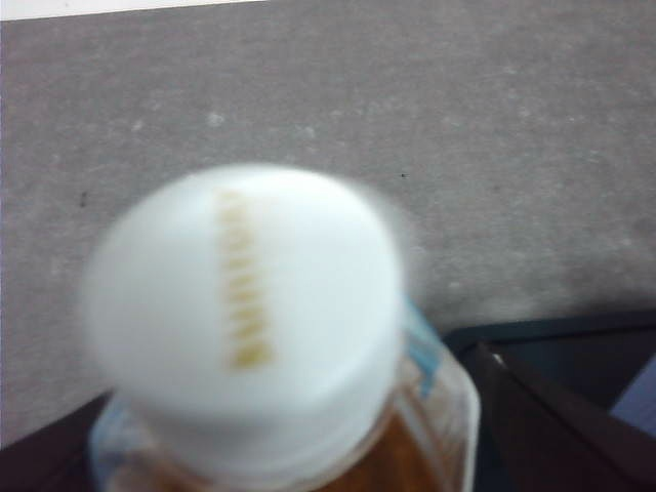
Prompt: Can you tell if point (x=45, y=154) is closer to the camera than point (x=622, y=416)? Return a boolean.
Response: False

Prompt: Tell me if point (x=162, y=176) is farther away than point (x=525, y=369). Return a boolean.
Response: True

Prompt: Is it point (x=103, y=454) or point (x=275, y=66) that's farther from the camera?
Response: Point (x=275, y=66)

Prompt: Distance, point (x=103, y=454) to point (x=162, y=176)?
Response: Approximately 32.2cm

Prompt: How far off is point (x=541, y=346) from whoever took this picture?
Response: Approximately 27.0cm

